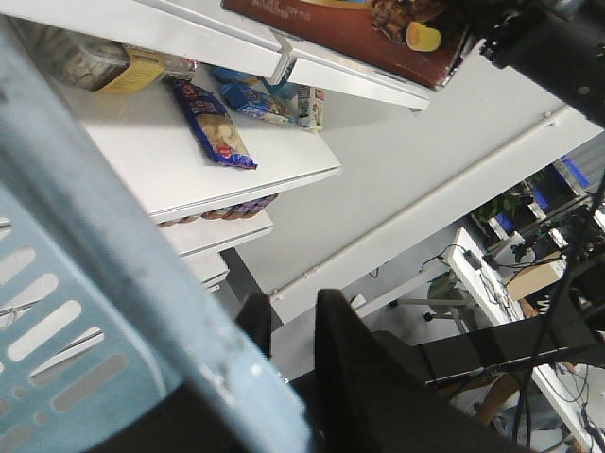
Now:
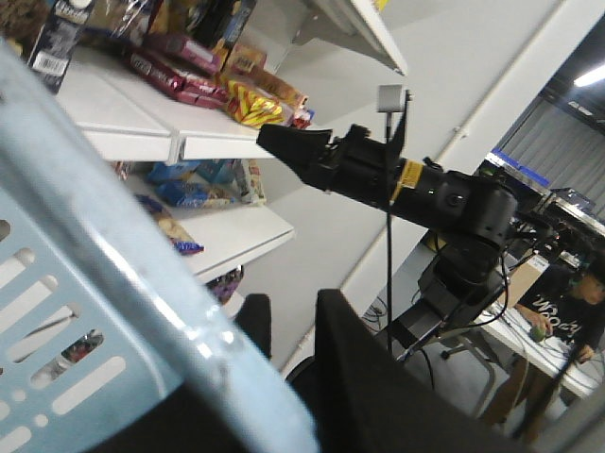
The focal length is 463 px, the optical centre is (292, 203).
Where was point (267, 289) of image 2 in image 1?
[289, 212]
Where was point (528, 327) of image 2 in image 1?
hidden
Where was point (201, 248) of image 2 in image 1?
[255, 166]
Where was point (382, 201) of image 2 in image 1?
moved
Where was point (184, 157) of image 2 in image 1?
[289, 79]
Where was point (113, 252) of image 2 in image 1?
moved
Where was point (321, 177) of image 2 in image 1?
moved
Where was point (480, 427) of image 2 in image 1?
on the gripper
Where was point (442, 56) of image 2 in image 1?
hidden
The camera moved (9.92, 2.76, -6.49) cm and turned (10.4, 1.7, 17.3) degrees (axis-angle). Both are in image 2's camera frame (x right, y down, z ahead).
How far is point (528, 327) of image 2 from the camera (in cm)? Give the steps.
In image 1: hidden, so can't triangulate
Depth by eye ~ 199.8 cm
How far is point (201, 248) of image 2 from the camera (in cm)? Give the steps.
In image 1: (255, 166)
Lens distortion: small
Corrected for the turn = (255, 166) rotated by (-10.4, -1.7, -17.3) degrees = (244, 264)
Parallax in x = 244 - 201 = 43 px
Pixels from centre = 244 - 292 = -48 px
Depth = (focal length * move right - pixels from centre * move ahead) / parallax = (463 * 9.92 - (-48) * (-6.49)) / 43 = (4592.96 - 311.52) / 43 = 4281.44 / 43 = 99.6 cm
